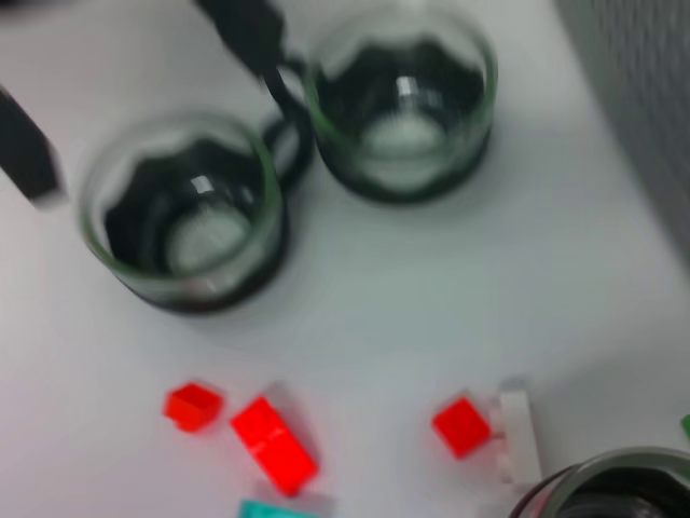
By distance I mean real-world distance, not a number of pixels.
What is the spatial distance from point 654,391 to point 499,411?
0.057 metres

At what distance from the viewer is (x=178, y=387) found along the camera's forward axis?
0.265 m

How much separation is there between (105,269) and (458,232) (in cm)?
15.8

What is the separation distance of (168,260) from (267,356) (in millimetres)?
64

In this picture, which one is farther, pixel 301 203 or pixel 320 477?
pixel 301 203

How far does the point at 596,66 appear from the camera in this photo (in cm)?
28.2

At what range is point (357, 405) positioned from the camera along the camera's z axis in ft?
0.840

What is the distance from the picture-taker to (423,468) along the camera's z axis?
0.244m

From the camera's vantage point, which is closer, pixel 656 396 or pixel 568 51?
pixel 656 396

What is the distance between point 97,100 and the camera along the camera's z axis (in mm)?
336

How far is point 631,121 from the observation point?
26.5 centimetres

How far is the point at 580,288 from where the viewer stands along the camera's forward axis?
0.266 meters

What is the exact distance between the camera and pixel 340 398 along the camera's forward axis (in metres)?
0.258

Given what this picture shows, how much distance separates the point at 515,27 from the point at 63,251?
0.240m

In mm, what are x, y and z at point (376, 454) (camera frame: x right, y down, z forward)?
(10, 73, 248)

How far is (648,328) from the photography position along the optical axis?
256mm

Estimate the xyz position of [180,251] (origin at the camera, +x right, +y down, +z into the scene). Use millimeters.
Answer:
(-76, -4, 292)

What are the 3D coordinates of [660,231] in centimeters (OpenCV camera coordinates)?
(12.7, -1.2, 27.0)

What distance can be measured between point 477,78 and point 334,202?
0.082 m

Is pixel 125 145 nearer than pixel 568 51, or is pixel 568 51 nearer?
pixel 125 145

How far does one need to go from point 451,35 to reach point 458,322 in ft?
0.410
